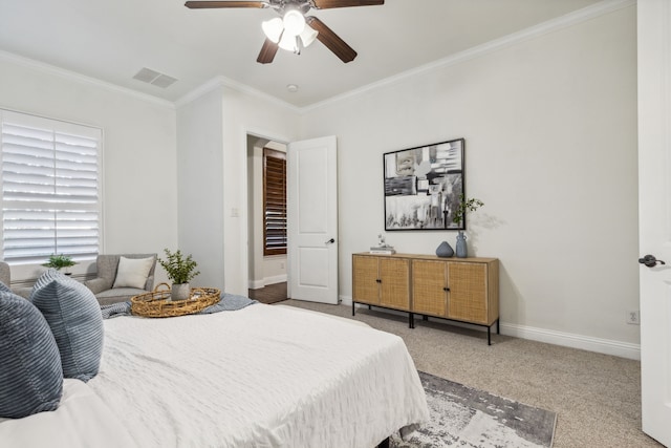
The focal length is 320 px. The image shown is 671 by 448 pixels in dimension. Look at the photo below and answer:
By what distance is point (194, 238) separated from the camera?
4184 millimetres

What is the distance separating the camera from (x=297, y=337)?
1.38 meters

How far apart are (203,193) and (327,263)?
1.86m

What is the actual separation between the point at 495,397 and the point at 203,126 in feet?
13.5

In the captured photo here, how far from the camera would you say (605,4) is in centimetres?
259

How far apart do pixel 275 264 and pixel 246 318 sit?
4600 millimetres

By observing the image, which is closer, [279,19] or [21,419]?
[21,419]

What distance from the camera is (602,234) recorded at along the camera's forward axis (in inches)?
104

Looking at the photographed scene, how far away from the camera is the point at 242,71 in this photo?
3.67 meters

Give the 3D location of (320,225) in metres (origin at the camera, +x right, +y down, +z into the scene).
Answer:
(-0.21, 0.01, 4.43)

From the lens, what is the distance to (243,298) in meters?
2.09

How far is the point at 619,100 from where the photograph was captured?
2.56m

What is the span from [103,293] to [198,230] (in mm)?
1237

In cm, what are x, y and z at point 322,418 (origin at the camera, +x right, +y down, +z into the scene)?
(-4, 60, 98)

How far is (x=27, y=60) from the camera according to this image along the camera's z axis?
331 centimetres

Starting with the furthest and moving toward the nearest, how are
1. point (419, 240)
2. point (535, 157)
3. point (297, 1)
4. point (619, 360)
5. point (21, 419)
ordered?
1. point (419, 240)
2. point (535, 157)
3. point (619, 360)
4. point (297, 1)
5. point (21, 419)

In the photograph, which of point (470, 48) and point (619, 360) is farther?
point (470, 48)

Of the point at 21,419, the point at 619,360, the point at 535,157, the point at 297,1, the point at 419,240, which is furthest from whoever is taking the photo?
the point at 419,240

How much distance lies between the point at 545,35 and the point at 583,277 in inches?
86.3

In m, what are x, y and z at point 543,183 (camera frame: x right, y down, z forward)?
(1.89, -0.37, 2.88)

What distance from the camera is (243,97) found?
13.3ft

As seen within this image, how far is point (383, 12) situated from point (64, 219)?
3.96m
